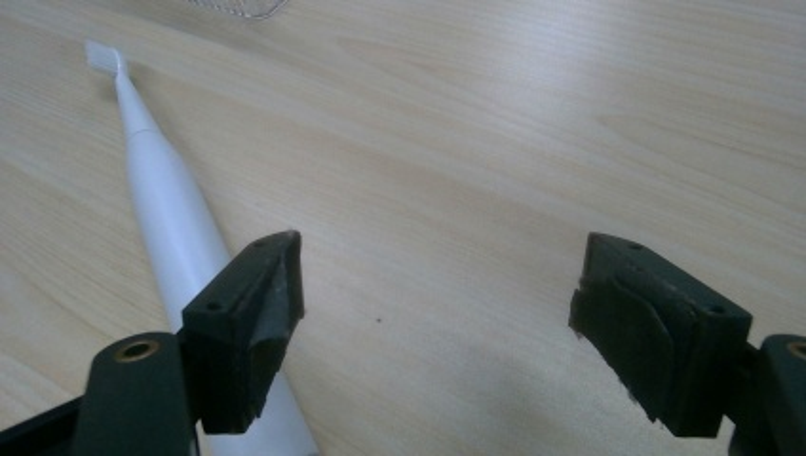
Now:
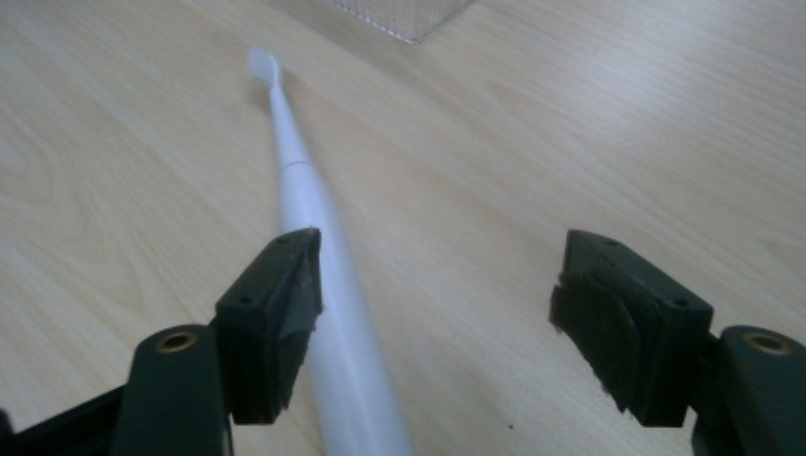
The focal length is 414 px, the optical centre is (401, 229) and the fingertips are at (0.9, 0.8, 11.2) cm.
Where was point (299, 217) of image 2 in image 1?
[149, 180]
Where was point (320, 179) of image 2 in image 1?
[171, 145]
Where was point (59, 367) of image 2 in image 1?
out of view
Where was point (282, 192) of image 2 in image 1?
[129, 164]
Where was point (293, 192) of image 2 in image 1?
[140, 161]
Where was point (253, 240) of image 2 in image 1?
[114, 217]
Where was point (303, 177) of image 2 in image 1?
[149, 144]
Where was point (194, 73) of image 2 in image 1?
[41, 82]
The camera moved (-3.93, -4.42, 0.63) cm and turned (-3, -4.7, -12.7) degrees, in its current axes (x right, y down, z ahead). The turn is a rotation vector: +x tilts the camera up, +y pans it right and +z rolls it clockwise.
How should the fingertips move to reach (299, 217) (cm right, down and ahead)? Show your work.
Same point in image 1: (149, 180)
Lens distortion: small
With the camera's turn undone = (149, 180) rotated by (3, 4.7, 12.7) degrees = (209, 112)
Shift in y = 112 - 217 = -105 px
Pixels from centre = 112 - 229 = -117 px
Depth = (focal length * move down - pixels from centre * move ahead) / shift = (414 * (-4.42) - (-117) * 0.63) / (-105) = (-1829.88 - (-73.71)) / (-105) = -1756.17 / (-105) = 16.7 cm
Right of the camera = (x - centre x) * depth / focal length = (299 - 401) * 16.7 / 414 = -4.1 cm
Down from the camera = (y - centre y) * depth / focal length = (217 - 229) * 16.7 / 414 = -0.5 cm
Offset = (right, down, depth) - fingertips = (-4.1, -0.5, 16.7) - (0.9, 0.8, 11.2) = (-5.0, -1.3, 5.5) cm
Between the fingers? no
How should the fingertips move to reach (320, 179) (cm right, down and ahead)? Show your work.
Same point in image 1: (171, 145)
Lens distortion: small
With the camera's turn undone = (171, 145) rotated by (3, 4.7, 12.7) degrees = (236, 82)
Shift in y = 82 - 179 = -97 px
Pixels from centre = 82 - 229 = -147 px
Depth = (focal length * move down - pixels from centre * move ahead) / shift = (414 * (-4.42) - (-147) * 0.63) / (-97) = (-1829.88 - (-92.61)) / (-97) = -1737.27 / (-97) = 17.9 cm
Right of the camera = (x - centre x) * depth / focal length = (320 - 401) * 17.9 / 414 = -3.5 cm
Down from the camera = (y - centre y) * depth / focal length = (179 - 229) * 17.9 / 414 = -2.2 cm
Offset = (right, down, depth) - fingertips = (-3.5, -2.2, 17.9) - (0.9, 0.8, 11.2) = (-4.4, -3.0, 6.7) cm
Between the fingers? no
